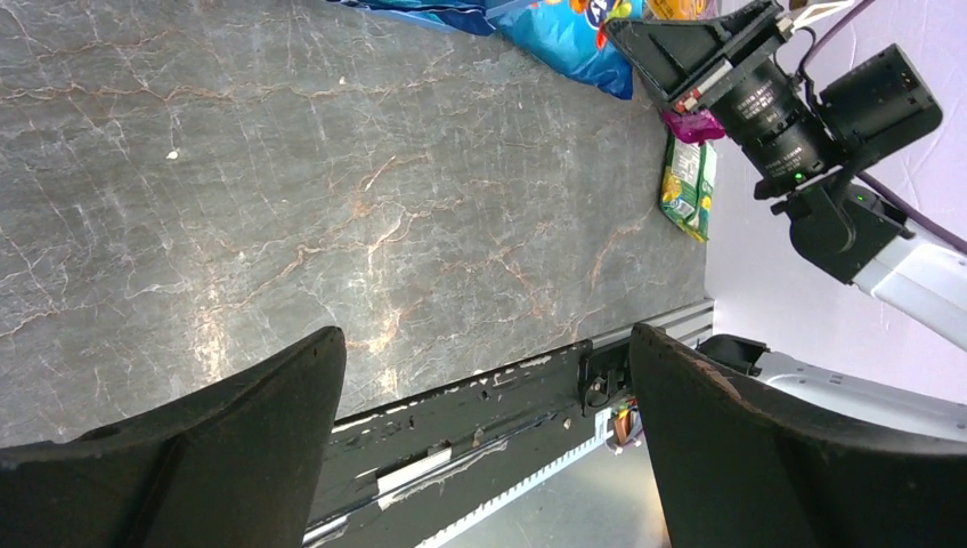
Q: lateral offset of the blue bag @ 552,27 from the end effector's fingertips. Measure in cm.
About 5.1 cm right, I think.
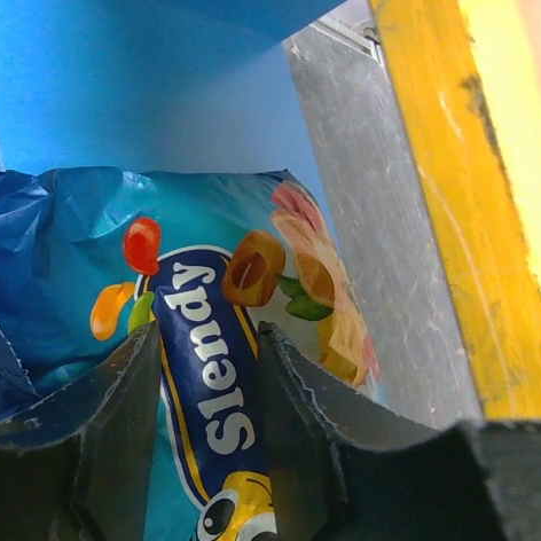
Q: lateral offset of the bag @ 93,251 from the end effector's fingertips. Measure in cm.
About 3.2 cm left, I think.
